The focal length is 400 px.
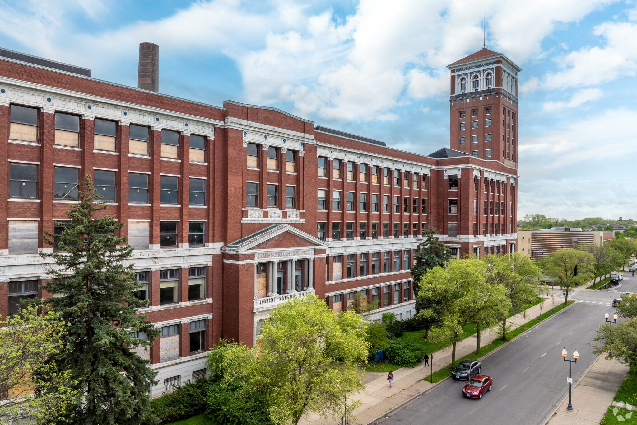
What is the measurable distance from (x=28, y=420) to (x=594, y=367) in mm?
44916

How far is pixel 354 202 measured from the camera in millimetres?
48906

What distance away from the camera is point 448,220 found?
63.0 m

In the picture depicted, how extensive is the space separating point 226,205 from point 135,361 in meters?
15.2

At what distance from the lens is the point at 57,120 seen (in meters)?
25.8

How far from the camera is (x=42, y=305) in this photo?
18.9 meters

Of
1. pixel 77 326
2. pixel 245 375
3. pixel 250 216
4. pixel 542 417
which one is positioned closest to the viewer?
pixel 77 326

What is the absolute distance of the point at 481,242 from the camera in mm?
64812

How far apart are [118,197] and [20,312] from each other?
1226 cm

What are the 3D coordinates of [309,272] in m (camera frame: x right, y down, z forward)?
(-0.84, 5.72, 38.31)

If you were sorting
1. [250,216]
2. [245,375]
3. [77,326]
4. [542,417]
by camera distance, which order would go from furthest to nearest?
[250,216] → [542,417] → [245,375] → [77,326]

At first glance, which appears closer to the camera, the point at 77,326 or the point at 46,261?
the point at 77,326

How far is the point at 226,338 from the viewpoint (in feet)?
105

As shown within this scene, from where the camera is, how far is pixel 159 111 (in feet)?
98.1

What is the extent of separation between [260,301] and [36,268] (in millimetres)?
15480

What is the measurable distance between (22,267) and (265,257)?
16517 millimetres

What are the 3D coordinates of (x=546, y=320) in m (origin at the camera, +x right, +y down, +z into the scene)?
(31.99, 15.18, 56.84)

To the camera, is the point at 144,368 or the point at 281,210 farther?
the point at 281,210

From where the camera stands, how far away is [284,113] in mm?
37594

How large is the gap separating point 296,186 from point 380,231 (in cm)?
1718

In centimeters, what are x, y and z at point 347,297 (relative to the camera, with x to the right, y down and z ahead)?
(338, 998, 4750)

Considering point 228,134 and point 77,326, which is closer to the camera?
point 77,326

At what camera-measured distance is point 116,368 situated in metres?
19.5
